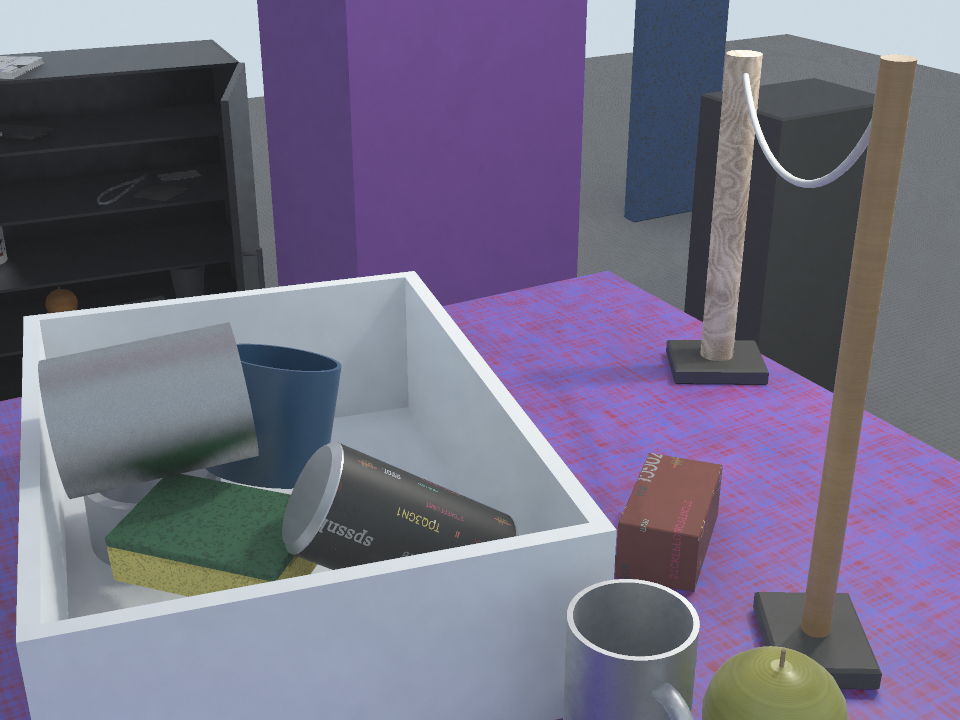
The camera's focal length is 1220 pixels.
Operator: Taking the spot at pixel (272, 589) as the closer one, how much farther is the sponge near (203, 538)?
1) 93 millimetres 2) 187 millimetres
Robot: 1
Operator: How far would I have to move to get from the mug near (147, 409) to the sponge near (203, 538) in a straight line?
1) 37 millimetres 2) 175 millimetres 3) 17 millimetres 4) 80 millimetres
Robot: 4
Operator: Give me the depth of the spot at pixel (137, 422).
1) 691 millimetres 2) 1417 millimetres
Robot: 1
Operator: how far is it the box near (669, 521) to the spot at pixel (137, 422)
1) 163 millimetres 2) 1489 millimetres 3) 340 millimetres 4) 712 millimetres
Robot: 3
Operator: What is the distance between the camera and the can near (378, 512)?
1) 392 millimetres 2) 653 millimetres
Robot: 2
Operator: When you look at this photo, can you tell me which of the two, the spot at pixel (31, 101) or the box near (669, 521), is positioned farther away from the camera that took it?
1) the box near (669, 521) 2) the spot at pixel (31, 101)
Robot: 2
